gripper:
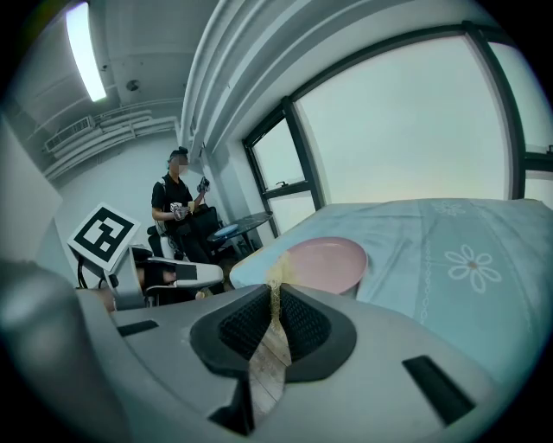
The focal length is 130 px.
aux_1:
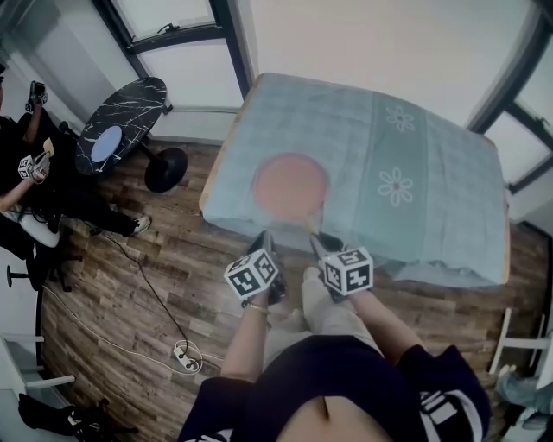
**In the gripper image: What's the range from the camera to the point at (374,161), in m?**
I'd estimate 0.78 m.

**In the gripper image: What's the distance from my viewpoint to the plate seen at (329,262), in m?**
Depth: 0.34 m.

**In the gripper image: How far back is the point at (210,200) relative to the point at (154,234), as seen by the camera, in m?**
My estimate is 0.70 m.

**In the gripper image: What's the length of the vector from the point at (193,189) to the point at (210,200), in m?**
Just about 0.40 m.

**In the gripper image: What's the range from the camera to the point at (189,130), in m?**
1.24 m or so.

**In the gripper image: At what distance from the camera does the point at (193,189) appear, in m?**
Close to 2.29 m.

